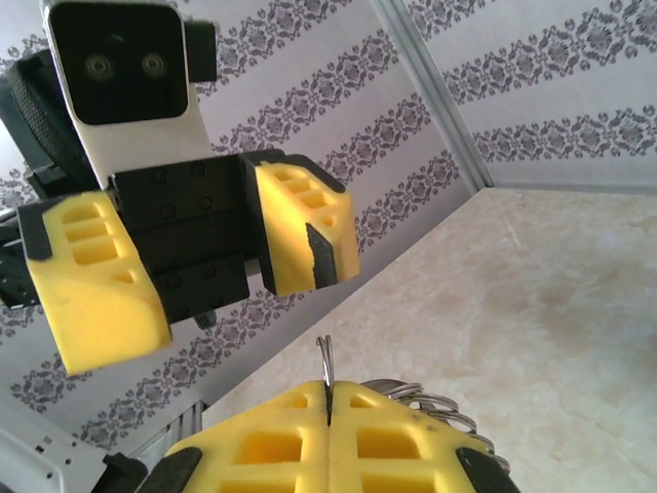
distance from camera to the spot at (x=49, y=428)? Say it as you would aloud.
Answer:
Forty-two centimetres.
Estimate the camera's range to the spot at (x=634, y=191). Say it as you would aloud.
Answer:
Fifty-eight centimetres.
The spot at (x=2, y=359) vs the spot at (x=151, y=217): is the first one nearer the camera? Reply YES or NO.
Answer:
NO.
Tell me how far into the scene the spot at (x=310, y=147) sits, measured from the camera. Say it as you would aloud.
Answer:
Seventy-six centimetres.
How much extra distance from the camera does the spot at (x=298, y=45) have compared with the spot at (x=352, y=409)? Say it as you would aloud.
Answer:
Sixty-five centimetres.
